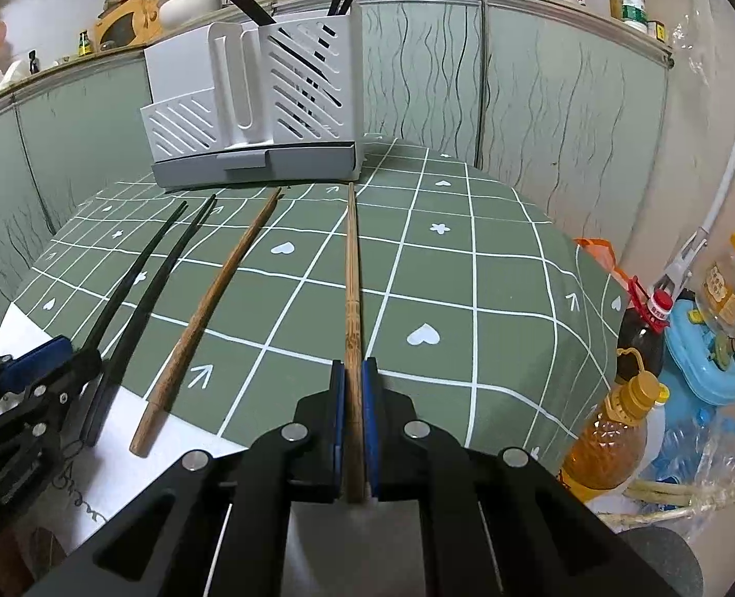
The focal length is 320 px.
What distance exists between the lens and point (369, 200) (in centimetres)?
25.8

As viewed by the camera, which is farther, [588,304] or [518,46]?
[518,46]

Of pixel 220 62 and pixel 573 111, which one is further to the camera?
pixel 573 111

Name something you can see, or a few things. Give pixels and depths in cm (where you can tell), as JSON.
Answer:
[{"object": "grey utensil holder", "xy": [260, 108], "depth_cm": 25.1}, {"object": "oil bottle", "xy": [606, 429], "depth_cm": 27.1}, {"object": "blue container", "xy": [704, 367]}, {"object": "jar", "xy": [731, 285]}]

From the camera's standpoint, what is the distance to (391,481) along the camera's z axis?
0.066 metres

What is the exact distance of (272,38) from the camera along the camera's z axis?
0.656 feet

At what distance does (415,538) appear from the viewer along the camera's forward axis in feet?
0.277

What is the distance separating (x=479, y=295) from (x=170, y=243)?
0.228 m

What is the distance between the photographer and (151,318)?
0.514 feet

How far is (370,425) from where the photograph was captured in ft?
0.278

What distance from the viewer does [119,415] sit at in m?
0.110

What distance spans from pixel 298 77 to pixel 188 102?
0.394 ft

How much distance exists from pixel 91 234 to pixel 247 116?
214 mm

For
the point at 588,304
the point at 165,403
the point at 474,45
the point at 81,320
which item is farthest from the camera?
the point at 474,45

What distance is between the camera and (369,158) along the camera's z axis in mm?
350

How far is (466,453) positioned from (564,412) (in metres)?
0.135

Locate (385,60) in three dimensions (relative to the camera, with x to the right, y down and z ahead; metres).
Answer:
(0.045, -0.481, 0.515)

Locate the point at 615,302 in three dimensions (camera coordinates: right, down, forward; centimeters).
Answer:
(22.4, 0.5, 22.4)
